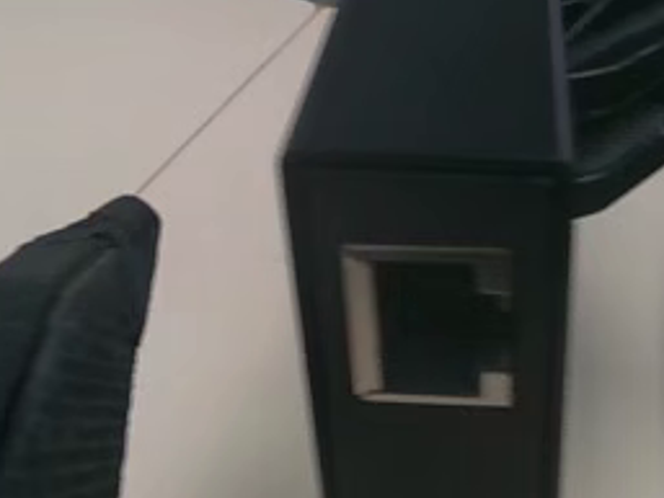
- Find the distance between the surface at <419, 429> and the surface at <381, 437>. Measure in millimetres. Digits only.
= 5
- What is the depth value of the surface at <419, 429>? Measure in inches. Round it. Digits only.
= 4
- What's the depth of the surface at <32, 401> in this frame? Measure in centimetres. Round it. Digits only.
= 7
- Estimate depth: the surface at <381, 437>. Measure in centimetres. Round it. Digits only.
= 12
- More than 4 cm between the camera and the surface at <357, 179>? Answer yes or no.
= yes
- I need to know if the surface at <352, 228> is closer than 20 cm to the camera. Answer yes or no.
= yes
